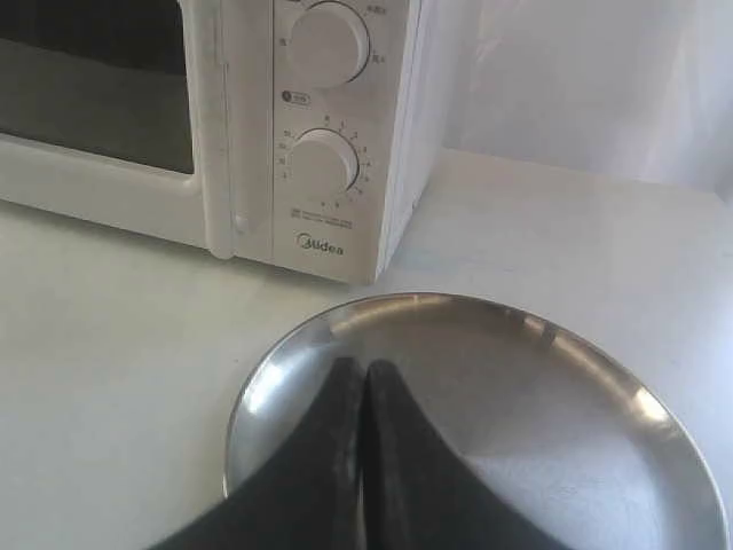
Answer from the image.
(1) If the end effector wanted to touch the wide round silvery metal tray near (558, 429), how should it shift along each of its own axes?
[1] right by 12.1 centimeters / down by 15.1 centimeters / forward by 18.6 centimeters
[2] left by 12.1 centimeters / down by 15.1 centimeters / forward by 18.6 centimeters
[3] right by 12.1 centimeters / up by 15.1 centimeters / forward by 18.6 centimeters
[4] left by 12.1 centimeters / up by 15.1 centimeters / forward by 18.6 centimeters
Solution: [1] right by 12.1 centimeters / down by 15.1 centimeters / forward by 18.6 centimeters
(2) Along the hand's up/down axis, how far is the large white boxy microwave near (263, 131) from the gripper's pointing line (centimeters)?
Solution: Up by 1.6 centimeters.
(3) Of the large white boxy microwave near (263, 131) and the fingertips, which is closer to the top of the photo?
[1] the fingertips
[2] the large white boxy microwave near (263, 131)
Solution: [2] the large white boxy microwave near (263, 131)
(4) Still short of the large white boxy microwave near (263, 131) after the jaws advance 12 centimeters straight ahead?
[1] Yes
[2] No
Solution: [1] Yes
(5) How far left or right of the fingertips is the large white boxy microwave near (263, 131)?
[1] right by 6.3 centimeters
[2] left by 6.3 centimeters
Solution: [2] left by 6.3 centimeters
